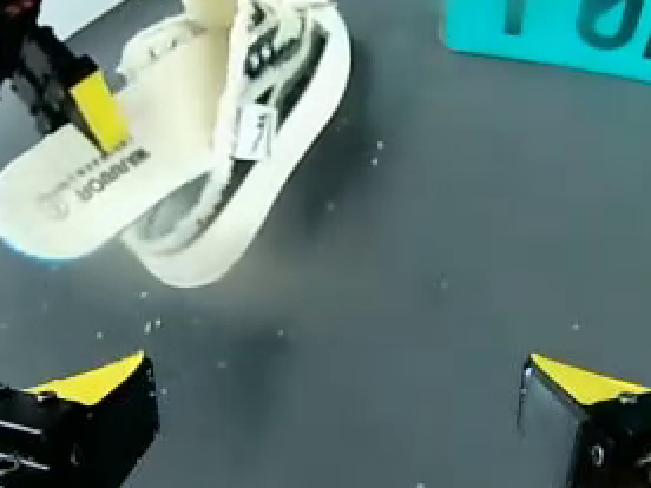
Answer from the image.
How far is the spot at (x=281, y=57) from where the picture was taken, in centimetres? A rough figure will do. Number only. 31
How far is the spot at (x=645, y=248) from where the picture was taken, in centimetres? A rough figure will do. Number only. 27
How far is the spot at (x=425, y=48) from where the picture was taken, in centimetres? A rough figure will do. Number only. 39
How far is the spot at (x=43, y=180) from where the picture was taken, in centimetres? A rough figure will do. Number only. 21
